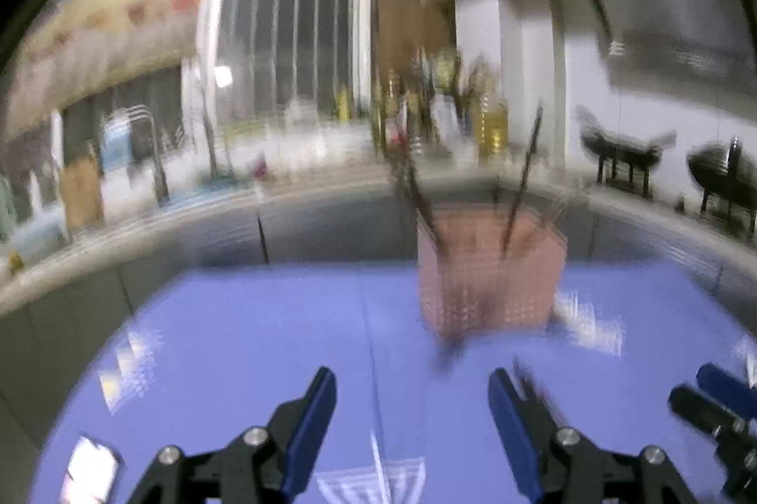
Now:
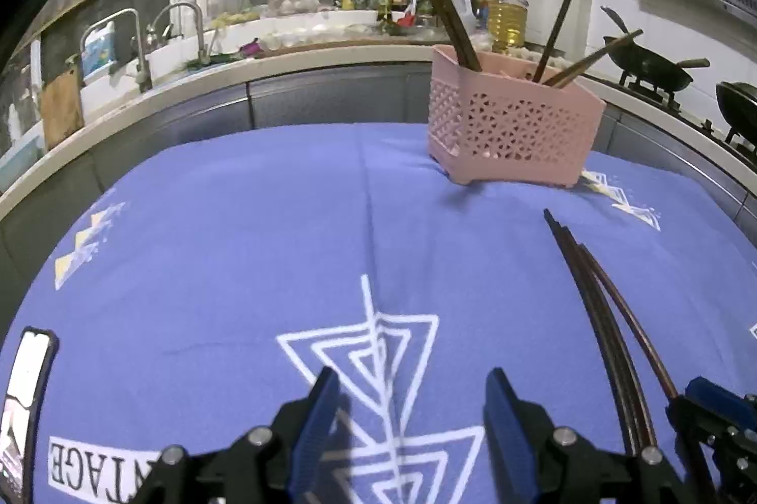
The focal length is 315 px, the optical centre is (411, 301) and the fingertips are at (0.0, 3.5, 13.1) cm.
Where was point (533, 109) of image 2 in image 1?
[502, 280]
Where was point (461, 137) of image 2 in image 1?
[444, 312]
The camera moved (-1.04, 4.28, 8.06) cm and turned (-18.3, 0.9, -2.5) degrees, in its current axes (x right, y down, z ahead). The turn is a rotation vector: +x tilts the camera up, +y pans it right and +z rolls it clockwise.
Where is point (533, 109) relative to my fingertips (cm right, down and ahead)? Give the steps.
In image 1: (502, 280)
Lens distortion: too large to triangulate
Depth ≈ 21.8 cm
Right of the camera ≈ 10.4 cm
Down from the camera ≈ -16.5 cm
From the fingertips = (right, down, depth) - fingertips = (10.4, -16.5, 21.8) - (0.0, 3.5, 13.1) = (10.4, -20.0, 8.7) cm
Is that point where the fingertips would close? no
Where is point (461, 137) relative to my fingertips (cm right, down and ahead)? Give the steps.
In image 1: (444, 312)
Lens distortion: too large to triangulate
Depth ≈ 23.1 cm
Right of the camera ≈ 4.1 cm
Down from the camera ≈ -13.5 cm
From the fingertips = (right, down, depth) - fingertips = (4.1, -13.5, 23.1) - (0.0, 3.5, 13.1) = (4.1, -17.0, 10.0) cm
Is that point where the fingertips would close? no
